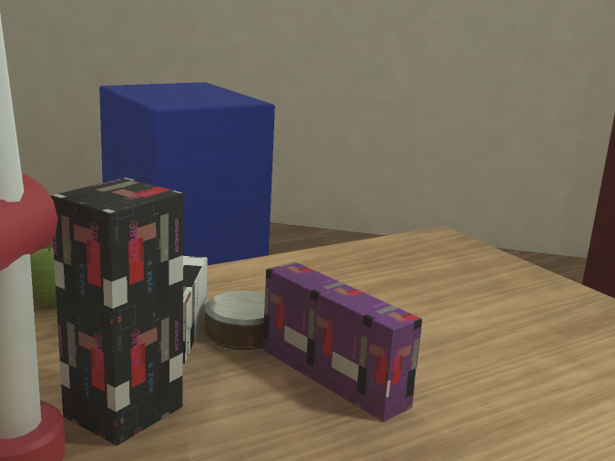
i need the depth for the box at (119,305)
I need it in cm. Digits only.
59.9

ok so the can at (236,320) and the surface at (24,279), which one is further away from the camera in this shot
can at (236,320)

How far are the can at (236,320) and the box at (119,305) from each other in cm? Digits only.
21.4

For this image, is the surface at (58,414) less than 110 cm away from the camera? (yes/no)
yes

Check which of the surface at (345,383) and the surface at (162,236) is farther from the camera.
surface at (345,383)

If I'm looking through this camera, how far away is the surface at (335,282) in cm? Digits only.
75.6

